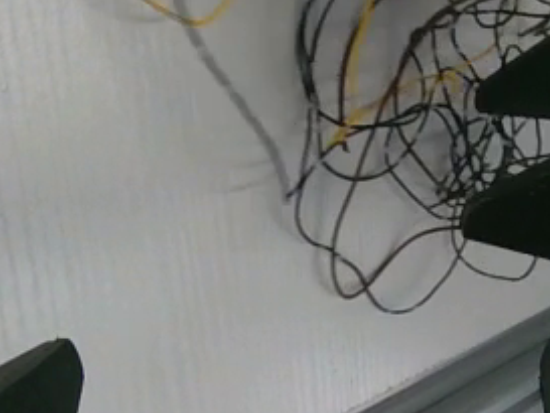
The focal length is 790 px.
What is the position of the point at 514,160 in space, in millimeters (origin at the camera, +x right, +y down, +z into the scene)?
(115, -22, 389)

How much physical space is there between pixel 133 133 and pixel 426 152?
5.68 inches

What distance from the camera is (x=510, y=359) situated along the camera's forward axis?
42.7 cm

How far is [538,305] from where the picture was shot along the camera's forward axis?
435mm

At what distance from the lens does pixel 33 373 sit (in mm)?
126

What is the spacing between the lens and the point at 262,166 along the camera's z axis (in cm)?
28.5

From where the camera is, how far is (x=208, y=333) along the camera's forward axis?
0.928 ft

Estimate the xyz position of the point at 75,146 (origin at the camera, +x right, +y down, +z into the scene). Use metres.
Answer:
(-0.060, -0.017, 0.237)

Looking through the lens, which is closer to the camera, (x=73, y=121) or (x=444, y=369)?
(x=73, y=121)

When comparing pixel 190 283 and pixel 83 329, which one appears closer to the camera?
pixel 83 329

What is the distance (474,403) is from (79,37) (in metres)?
0.284

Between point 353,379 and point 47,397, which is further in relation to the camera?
point 353,379

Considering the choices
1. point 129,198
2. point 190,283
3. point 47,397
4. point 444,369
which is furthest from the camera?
point 444,369

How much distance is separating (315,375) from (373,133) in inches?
3.99

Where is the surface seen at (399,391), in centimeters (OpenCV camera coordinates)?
(5.6, 8.7, 36.5)

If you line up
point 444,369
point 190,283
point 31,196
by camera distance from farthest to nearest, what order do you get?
point 444,369
point 190,283
point 31,196

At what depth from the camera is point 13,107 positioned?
0.731 feet

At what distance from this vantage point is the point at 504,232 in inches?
9.30

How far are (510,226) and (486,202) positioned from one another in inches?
0.41

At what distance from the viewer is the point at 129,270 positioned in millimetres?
257

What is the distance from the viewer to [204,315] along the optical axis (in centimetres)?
28.0

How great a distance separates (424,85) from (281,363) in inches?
5.12

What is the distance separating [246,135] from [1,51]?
3.48 inches
